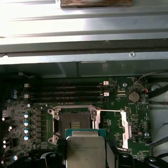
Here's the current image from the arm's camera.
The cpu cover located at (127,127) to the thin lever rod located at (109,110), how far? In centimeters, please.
Roughly 5.8 cm.

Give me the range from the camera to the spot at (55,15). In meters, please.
0.300 m or so.

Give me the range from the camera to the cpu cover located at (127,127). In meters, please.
It's 0.213 m away.

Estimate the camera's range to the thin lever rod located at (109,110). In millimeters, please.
I'd say 267 mm.

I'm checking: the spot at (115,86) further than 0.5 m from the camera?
nope

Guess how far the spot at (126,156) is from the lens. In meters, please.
Approximately 0.104 m.

